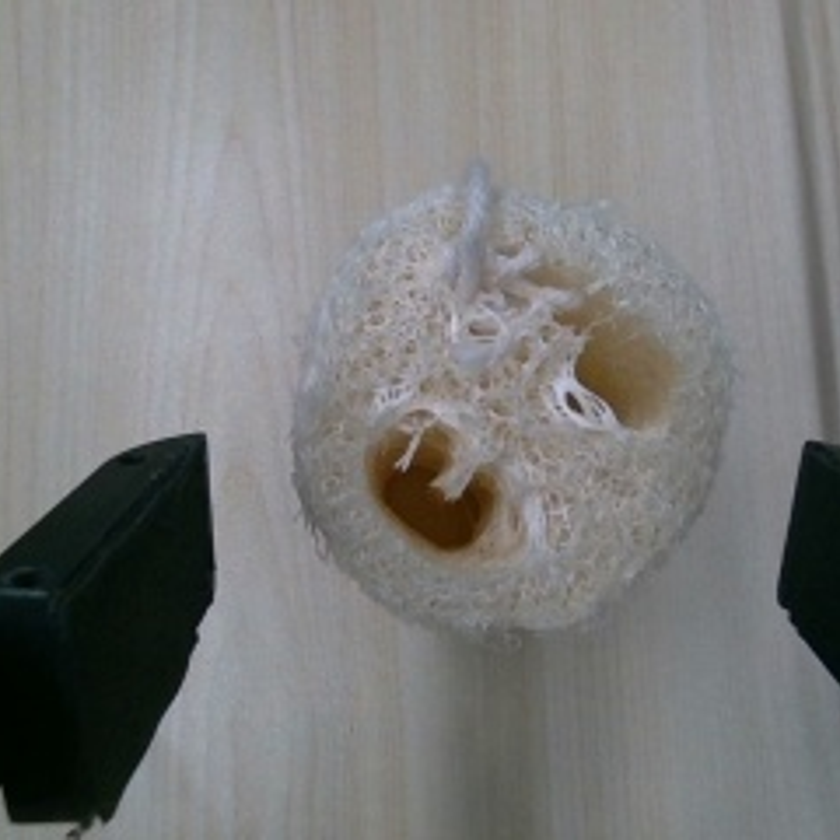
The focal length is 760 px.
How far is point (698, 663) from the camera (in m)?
0.17
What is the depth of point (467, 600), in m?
0.10
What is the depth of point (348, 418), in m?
0.10
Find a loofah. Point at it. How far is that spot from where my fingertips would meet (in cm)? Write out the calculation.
Where the fingertips would meet: at (482, 463), depth ≈ 11.2 cm
Loofah: at (519, 369), depth ≈ 9.9 cm
Ahead = object depth − fingertip depth = 9.9 − 11.2 = -1.3 cm
Right of the fingertips ≈ 0.4 cm
Down from the fingertips ≈ -1.3 cm
Distance = √(ahead² + right² + down²) = √((-1.3)² + 0.4² + (-1.3)²) = 1.9 cm
